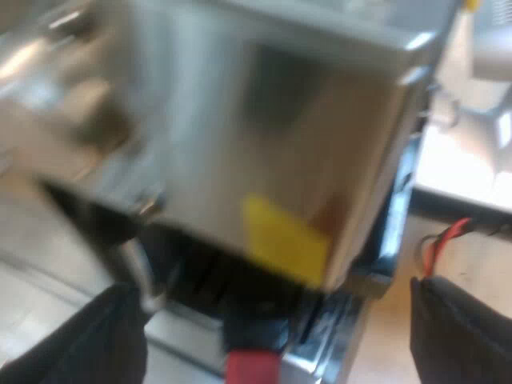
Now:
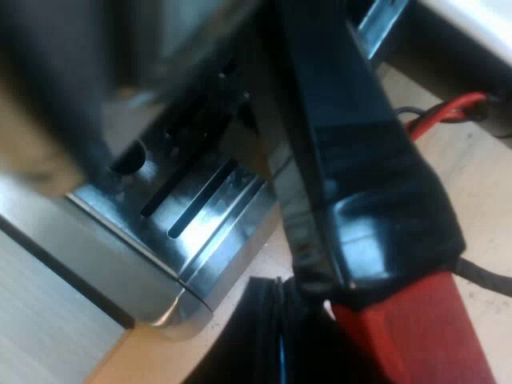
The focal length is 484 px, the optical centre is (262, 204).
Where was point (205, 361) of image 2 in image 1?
on the gripper
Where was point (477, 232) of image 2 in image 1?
out of view
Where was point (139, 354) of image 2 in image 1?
out of view
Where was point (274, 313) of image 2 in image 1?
on the gripper
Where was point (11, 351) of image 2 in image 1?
out of view
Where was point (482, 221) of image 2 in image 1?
out of view
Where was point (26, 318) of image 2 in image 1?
out of view
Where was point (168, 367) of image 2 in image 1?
out of view
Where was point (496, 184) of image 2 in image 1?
out of view
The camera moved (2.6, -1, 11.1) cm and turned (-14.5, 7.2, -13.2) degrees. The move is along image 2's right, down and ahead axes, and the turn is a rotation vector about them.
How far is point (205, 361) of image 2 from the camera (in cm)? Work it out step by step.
In image 1: it moves with the camera, so can't triangulate
Depth ≈ 8.1 cm
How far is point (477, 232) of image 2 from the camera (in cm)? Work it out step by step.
In image 1: out of view, so can't triangulate
Depth ≈ 32.0 cm
